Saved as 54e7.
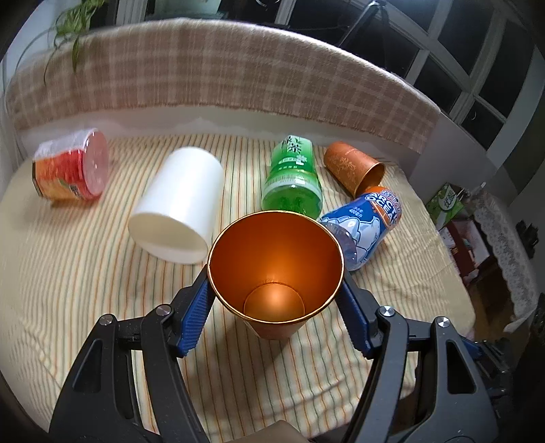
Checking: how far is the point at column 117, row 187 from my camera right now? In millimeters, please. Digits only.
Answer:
215
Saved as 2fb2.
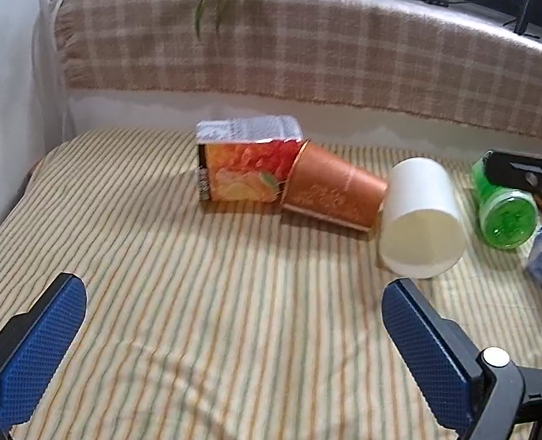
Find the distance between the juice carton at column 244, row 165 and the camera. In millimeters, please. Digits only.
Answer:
309
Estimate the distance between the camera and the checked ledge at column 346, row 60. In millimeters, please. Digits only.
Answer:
387
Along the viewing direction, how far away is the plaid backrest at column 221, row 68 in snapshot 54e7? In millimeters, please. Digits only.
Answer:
231
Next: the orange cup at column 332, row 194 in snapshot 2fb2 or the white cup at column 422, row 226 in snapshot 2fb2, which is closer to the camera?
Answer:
white cup
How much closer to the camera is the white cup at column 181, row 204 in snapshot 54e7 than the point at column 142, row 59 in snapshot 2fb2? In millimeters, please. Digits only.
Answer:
248
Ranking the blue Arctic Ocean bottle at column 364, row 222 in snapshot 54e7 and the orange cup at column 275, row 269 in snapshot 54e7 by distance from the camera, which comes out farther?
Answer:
blue Arctic Ocean bottle
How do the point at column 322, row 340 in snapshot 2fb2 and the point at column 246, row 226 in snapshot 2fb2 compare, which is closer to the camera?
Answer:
point at column 322, row 340 in snapshot 2fb2
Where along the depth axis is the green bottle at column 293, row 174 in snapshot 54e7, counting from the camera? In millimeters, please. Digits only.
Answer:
207
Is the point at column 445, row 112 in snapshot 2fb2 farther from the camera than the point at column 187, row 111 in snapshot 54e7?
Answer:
Yes
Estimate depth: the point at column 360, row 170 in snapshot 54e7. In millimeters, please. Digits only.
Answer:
274
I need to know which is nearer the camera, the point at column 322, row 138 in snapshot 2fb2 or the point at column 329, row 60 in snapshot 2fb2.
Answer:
point at column 329, row 60 in snapshot 2fb2
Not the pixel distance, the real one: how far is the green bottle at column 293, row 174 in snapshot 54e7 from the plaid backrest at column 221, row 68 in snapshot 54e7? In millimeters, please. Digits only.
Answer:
186
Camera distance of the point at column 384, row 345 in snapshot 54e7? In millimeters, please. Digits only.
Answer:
56
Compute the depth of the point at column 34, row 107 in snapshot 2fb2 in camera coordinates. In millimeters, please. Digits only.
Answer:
390
